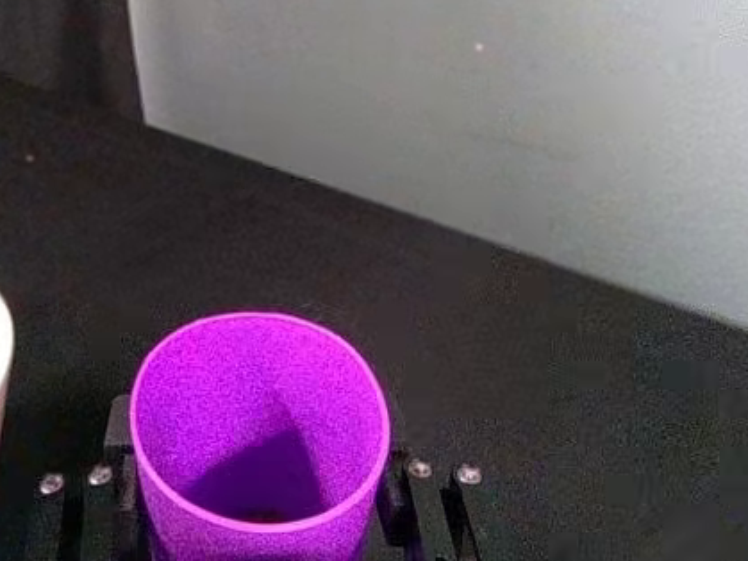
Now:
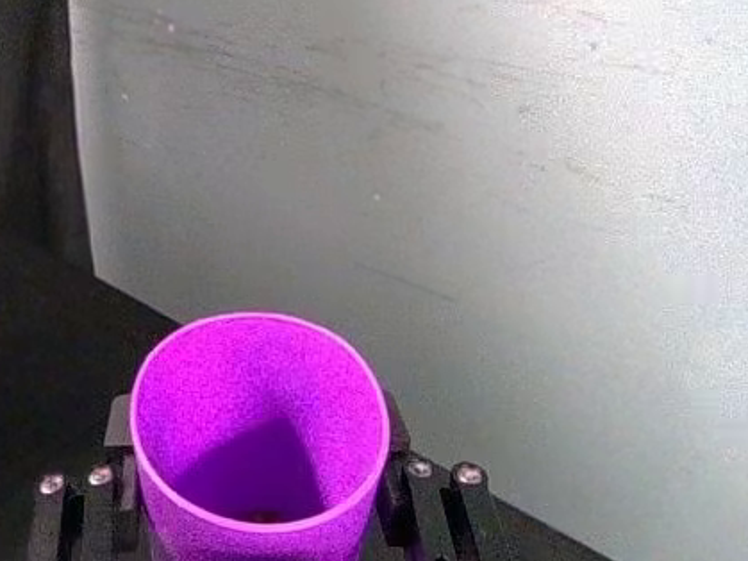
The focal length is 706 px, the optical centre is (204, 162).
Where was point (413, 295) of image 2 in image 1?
[523, 159]
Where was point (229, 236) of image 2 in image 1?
[302, 121]
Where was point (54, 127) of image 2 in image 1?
[105, 11]
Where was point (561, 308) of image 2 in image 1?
[717, 149]
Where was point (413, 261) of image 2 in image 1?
[523, 117]
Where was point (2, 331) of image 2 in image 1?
[46, 167]
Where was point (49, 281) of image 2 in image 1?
[100, 129]
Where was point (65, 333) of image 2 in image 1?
[118, 168]
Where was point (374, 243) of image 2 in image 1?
[473, 103]
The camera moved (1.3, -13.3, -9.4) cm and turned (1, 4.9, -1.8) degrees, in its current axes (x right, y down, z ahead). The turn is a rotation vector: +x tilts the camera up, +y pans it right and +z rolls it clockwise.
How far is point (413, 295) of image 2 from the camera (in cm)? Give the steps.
Same point in image 1: (523, 159)
Lens distortion: small
Without the rotation = (523, 159) rotated by (-1, -4.9, 1.8) degrees = (453, 180)
Shift in y = 180 − 295 = -115 px
Pixels from centre = 180 − 162 = 18 px
Depth = (focal length × move down − pixels from centre × move ahead) ÷ shift = (706 × (-13.3) − 18 × (-9.4)) ÷ (-115) = (-9389.8 − (-169.2)) ÷ (-115) = -9220.6 ÷ (-115) = 80.2 cm
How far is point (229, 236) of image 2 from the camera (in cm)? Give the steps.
Same point in image 1: (302, 121)
Lens distortion: small
Without the rotation = (302, 121) rotated by (-1, -4.9, 1.8) degrees = (242, 136)
Shift in y = 136 − 236 = -100 px
Pixels from centre = 136 − 162 = -26 px
Depth = (focal length × move down − pixels from centre × move ahead) ÷ shift = (706 × (-13.3) − (-26) × (-9.4)) ÷ (-100) = (-9389.8 − 244.4) ÷ (-100) = -9634.2 ÷ (-100) = 96.3 cm
